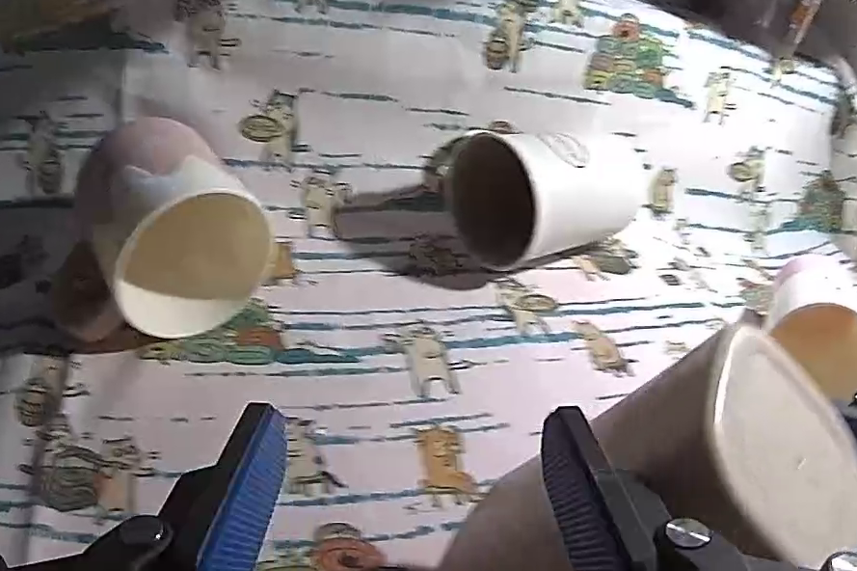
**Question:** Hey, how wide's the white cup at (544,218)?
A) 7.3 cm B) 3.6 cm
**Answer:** A

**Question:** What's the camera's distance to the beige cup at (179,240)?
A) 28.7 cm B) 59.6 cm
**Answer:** A

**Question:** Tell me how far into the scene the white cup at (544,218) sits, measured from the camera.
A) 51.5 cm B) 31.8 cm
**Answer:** B

